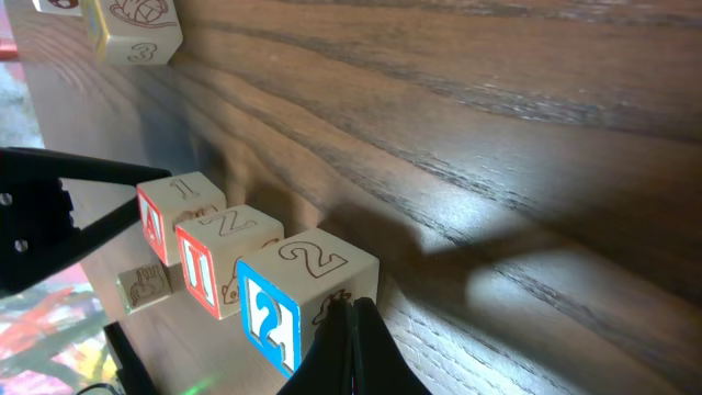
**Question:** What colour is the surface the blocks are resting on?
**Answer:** The surface is brown.

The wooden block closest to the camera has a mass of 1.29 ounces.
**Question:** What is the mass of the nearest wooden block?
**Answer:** 1.29 ounces

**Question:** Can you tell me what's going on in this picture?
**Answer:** Several wooden blocks marked with numbers and drawings sit on a dark wood-grain surface, with black gripper parts reaching in from the edges.

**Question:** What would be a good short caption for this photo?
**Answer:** Gripper beside wooden number blocks

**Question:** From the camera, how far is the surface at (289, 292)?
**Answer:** Close to 9 centimetres.

